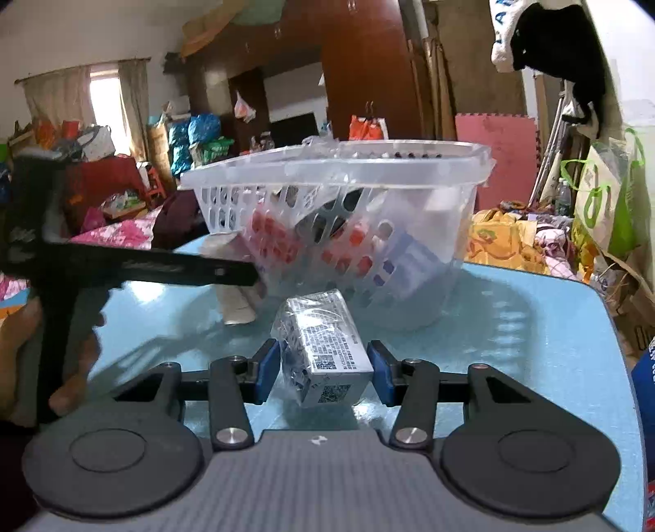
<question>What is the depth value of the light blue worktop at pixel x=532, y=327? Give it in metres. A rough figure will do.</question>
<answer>0.20 metres</answer>
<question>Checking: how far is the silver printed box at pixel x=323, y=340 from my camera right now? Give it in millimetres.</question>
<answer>121 millimetres</answer>
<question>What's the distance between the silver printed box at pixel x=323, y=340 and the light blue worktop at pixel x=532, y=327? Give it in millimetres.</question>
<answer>183 millimetres</answer>
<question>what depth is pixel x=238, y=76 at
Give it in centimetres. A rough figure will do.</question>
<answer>263 centimetres</answer>
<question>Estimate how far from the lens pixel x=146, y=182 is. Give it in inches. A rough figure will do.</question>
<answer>117 inches</answer>
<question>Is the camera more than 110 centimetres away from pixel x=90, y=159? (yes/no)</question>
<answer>yes</answer>
